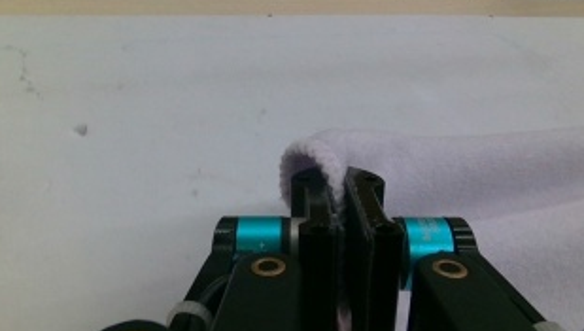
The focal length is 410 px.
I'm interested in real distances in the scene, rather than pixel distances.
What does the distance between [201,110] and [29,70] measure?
0.083m

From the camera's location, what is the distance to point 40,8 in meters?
0.242

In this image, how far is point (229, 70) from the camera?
22.8 cm

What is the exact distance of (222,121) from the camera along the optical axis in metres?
0.200

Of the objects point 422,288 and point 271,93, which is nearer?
point 422,288

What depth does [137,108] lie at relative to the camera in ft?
0.639

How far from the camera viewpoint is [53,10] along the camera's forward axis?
0.243m

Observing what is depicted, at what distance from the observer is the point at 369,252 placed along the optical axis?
7.8 centimetres

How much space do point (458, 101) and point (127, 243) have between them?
0.675ft

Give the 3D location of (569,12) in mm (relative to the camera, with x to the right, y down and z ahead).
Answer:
(293, -161, 435)

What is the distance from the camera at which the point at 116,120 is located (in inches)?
7.36

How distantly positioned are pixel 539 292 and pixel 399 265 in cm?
12.5

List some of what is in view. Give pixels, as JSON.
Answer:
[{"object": "towel", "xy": [498, 174]}]

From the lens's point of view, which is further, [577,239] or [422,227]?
[577,239]

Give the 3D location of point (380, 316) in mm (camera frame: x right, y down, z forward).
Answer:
(17, 30, 79)

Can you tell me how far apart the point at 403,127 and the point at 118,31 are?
16.7cm

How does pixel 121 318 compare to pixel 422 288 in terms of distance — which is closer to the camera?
pixel 422 288

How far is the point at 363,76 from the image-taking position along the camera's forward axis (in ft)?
0.823
